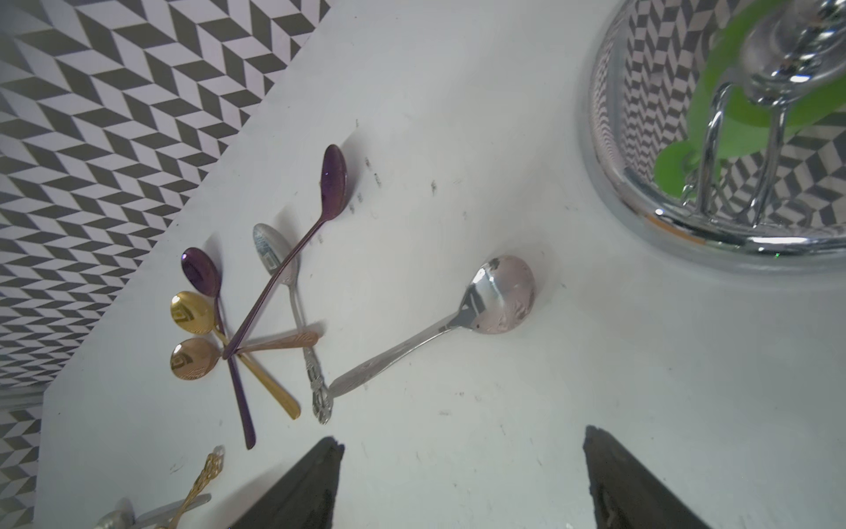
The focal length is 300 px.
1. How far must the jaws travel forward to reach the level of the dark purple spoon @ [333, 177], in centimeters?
Approximately 18.2 cm.
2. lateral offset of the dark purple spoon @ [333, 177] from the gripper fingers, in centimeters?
9.0 cm to the left.
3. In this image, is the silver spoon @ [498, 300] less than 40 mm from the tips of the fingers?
Nope.
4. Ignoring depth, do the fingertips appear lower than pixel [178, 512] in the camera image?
Nope.
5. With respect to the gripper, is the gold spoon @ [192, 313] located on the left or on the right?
Left.
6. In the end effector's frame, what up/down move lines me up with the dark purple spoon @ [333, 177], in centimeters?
4.7 cm up.
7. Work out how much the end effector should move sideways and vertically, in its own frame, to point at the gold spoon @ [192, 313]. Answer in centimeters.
25.8 cm to the left and 8.0 cm down.
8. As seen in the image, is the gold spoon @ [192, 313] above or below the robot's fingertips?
Above.
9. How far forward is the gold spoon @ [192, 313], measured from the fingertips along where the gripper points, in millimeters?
Approximately 190 mm.
